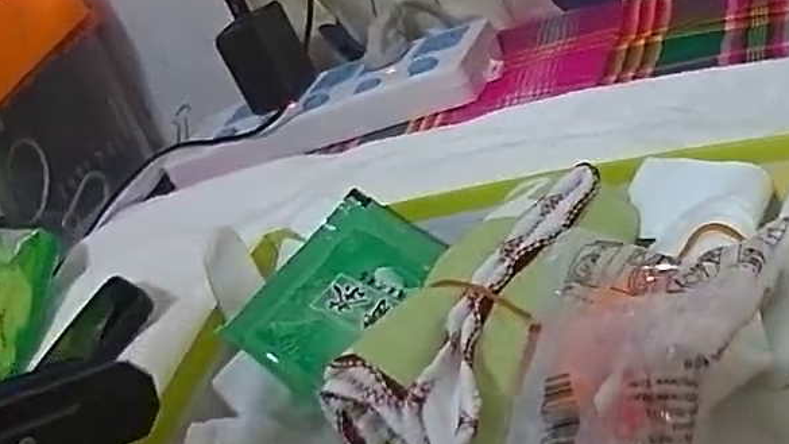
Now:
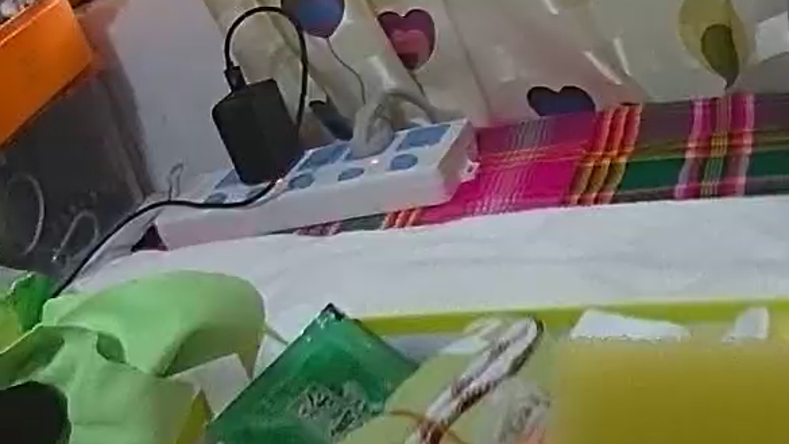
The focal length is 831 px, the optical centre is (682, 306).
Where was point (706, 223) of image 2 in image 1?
[758, 83]
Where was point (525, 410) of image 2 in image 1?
[591, 257]
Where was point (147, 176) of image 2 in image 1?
[155, 129]
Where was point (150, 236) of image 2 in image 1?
[162, 184]
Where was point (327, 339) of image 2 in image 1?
[352, 226]
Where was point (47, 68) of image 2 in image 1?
[40, 25]
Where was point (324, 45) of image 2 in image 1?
out of view
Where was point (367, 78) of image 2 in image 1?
out of view
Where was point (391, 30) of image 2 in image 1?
out of view
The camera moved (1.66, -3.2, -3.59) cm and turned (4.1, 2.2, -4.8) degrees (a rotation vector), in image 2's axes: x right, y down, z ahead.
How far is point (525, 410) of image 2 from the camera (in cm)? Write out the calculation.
Same point in image 1: (591, 257)
Lens distortion: small
Corrected for the turn = (591, 257) rotated by (-4.1, -2.2, 4.8) degrees = (561, 308)
Shift in y = 308 − 410 = -102 px
Pixels from centre = 308 − 306 = 2 px
Depth = (focal length × move down − pixels from centre × move ahead) / shift = (831 × (-3.2) − 2 × (-3.59)) / (-102) = (-2659.2 − (-7.18)) / (-102) = -2652.02 / (-102) = 26.0 cm
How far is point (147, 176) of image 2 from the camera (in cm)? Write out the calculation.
Same point in image 1: (155, 129)
Lens distortion: too large to triangulate
Estimated depth ≈ 67.2 cm
